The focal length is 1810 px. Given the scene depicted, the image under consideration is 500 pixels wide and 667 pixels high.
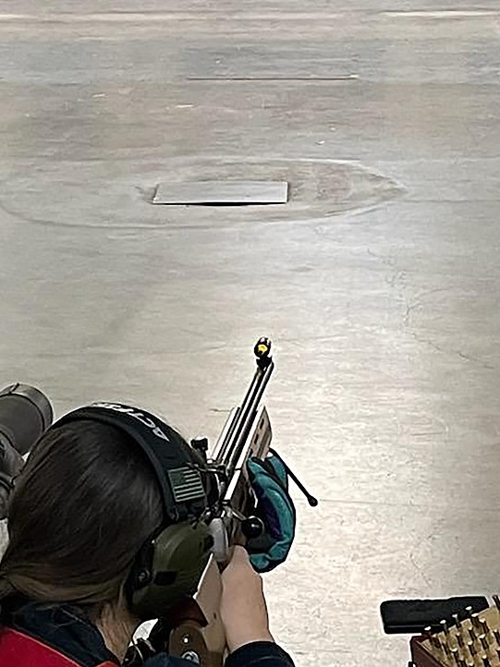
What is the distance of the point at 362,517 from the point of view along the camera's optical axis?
4.31 meters

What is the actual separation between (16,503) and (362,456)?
3119 millimetres

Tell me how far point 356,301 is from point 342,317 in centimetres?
19

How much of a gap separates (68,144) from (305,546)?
5.10m

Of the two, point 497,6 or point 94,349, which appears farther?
point 497,6

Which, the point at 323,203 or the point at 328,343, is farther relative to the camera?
the point at 323,203

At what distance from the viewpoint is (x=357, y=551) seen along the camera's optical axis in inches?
162

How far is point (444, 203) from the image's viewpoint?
761 centimetres

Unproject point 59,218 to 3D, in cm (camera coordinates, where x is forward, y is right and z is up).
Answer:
(751, -79, 47)

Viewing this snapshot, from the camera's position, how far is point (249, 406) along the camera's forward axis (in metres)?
2.09

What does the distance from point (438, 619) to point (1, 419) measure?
0.57 m

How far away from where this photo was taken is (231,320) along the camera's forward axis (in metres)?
5.99

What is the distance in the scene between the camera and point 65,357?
5.57 meters

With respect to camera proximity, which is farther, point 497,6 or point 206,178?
point 497,6

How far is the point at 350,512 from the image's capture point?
4.34 metres

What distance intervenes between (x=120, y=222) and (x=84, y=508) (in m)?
5.88

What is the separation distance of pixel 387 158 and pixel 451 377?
3.29 meters

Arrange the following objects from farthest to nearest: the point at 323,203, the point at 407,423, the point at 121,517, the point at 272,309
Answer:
the point at 323,203 > the point at 272,309 > the point at 407,423 > the point at 121,517

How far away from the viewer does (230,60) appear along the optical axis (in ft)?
37.3

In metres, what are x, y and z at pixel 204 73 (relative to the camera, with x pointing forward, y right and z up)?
(10.92, -0.27, 1.56)

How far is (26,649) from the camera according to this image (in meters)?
1.59

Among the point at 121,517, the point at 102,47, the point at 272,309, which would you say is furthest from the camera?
the point at 102,47

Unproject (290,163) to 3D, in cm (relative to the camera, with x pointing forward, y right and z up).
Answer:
(849, 19, 80)
